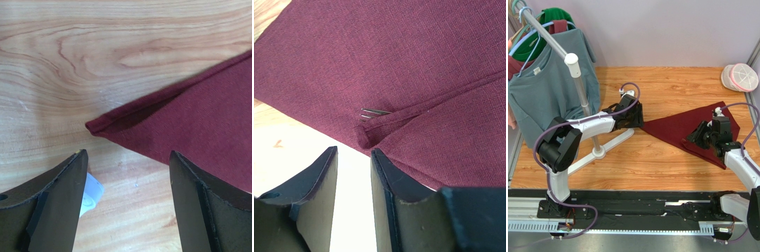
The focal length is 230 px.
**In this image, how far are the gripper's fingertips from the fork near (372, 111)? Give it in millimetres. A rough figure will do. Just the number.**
70

